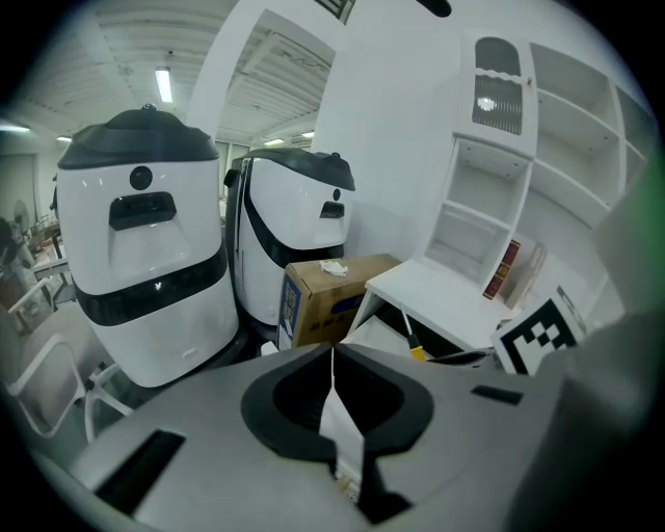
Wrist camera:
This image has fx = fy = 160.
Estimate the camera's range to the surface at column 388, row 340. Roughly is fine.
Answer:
Around 15 in.
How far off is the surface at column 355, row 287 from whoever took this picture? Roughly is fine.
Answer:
Estimated at 20 in.
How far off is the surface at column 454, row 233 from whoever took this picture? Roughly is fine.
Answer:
Around 25 in.
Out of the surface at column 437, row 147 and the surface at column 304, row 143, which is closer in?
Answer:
I'd say the surface at column 437, row 147.
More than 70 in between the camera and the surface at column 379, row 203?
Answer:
no
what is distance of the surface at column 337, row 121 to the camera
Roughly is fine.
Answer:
It's roughly 37 in from the lens.
